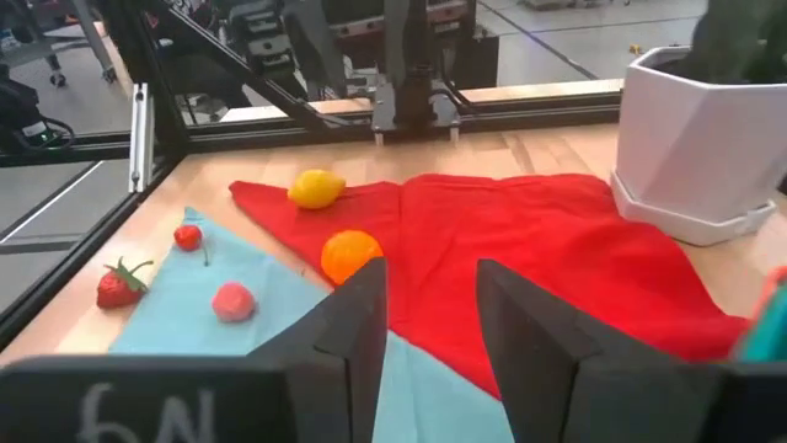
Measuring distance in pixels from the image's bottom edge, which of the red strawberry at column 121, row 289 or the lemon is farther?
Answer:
The lemon.
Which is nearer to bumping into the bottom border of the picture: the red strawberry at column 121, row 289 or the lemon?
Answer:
The red strawberry.
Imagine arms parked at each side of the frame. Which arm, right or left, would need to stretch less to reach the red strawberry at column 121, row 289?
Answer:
Left.
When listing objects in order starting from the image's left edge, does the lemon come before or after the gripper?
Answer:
Before.
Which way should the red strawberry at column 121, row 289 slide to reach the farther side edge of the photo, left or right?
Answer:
Right.
